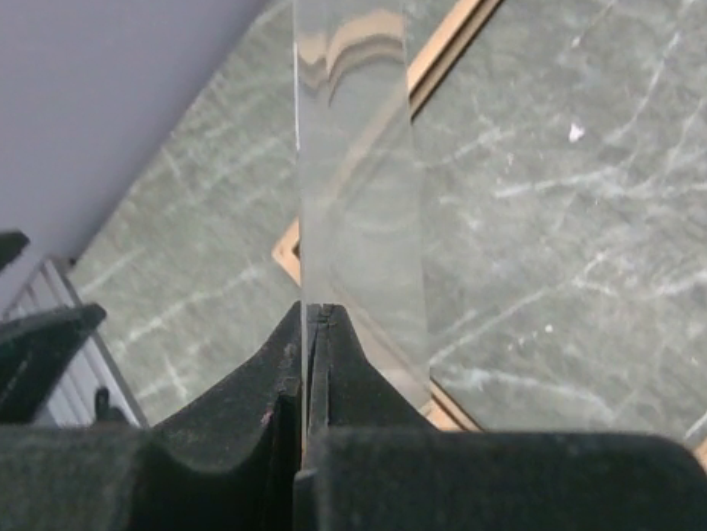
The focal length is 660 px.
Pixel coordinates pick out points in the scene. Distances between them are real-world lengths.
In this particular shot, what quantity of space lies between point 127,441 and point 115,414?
0.655m

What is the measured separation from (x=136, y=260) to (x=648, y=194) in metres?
0.473

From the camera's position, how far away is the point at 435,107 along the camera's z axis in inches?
20.32

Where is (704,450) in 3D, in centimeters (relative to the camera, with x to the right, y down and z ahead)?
(20.1, 10.6, 38.5)

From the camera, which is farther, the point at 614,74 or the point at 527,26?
the point at 527,26

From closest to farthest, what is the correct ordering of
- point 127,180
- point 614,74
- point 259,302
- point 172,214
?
point 614,74, point 259,302, point 172,214, point 127,180

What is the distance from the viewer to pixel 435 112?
51.6 cm

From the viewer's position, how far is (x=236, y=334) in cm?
58.3

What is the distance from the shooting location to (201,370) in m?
0.595

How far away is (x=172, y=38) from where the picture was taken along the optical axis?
625 mm

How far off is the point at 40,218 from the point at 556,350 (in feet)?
1.741

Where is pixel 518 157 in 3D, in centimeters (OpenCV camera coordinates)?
(11.9, -7.8, 47.6)

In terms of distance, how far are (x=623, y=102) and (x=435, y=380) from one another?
9.16 inches

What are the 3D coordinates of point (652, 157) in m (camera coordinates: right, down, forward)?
(0.195, -0.070, 0.430)

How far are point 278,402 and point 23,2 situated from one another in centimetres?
55.5

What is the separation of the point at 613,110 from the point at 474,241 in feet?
0.428

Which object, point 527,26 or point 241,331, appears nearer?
point 527,26

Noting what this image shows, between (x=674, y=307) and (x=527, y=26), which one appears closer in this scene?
(x=674, y=307)

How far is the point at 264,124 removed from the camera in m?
0.604

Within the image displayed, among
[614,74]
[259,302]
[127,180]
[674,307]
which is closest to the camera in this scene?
[674,307]

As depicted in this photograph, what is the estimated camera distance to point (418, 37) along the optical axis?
1.750 feet

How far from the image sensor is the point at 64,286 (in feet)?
2.328

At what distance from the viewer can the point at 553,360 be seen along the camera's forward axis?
1.456 feet
